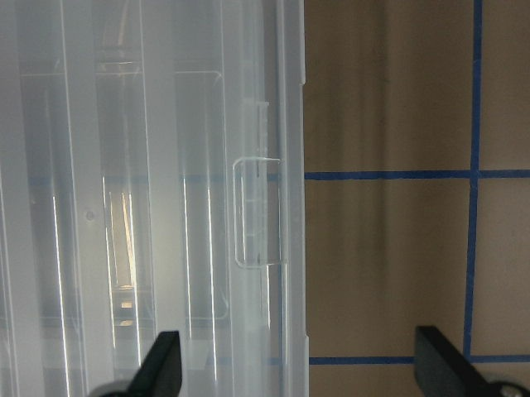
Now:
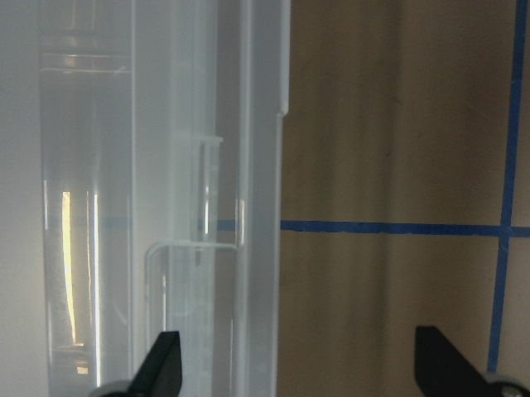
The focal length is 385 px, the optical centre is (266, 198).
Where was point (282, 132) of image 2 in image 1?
[303, 108]
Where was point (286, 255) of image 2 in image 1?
[309, 198]
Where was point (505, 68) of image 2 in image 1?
[467, 51]
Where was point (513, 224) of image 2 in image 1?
[480, 168]
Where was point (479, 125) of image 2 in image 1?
[449, 95]
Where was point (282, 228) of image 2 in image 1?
[306, 178]
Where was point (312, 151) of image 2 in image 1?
[326, 121]
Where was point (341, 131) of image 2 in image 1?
[346, 105]
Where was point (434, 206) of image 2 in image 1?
[418, 157]
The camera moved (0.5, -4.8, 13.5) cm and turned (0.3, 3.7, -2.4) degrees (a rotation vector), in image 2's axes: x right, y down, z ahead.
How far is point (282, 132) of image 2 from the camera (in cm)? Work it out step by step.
In image 1: (303, 108)
Lens distortion: small
Corrected for the turn = (303, 108) rotated by (-0.3, -3.7, 2.4) degrees = (282, 112)
Disparity in y = 112 − 132 = -20 px
Pixels from centre = 112 − 198 = -86 px
Depth = (focal length × move down − pixels from centre × move ahead) / disparity = (385 × (-4.8) − (-86) × 13.5) / (-20) = (-1848 − (-1161)) / (-20) = -687 / (-20) = 34.4 cm
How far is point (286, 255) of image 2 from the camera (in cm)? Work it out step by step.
In image 1: (309, 198)
Lens distortion: small
Corrected for the turn = (309, 198) rotated by (-0.3, -3.7, 2.4) degrees = (284, 201)
Disparity in y = 201 − 255 = -54 px
Pixels from centre = 201 − 198 = 3 px
Depth = (focal length × move down − pixels from centre × move ahead) / disparity = (385 × (-4.8) − 3 × 13.5) / (-54) = (-1848 − 40.5) / (-54) = -1888.5 / (-54) = 35.0 cm
